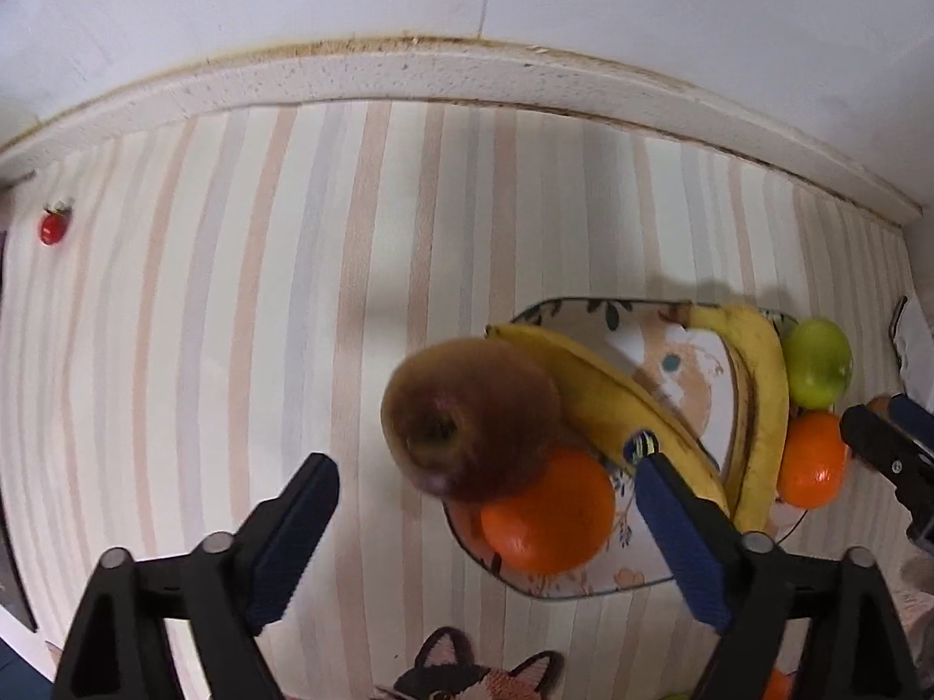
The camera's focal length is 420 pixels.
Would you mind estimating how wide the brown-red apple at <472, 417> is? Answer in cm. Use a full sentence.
A grasp on the brown-red apple at <472, 417> requires a jaw opening of about 6.1 cm.

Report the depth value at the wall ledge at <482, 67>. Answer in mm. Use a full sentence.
Looking through the camera, the wall ledge at <482, 67> is about 207 mm away.

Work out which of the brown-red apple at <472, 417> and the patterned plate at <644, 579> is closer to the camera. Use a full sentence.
Between the brown-red apple at <472, 417> and the patterned plate at <644, 579>, the one closer to the camera is the brown-red apple.

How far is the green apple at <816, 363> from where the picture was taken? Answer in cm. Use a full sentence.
The z-distance from the camera to the green apple at <816, 363> is 18.5 cm.

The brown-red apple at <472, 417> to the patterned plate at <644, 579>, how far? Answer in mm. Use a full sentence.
A straight line from the brown-red apple at <472, 417> to the patterned plate at <644, 579> would be 157 mm long.

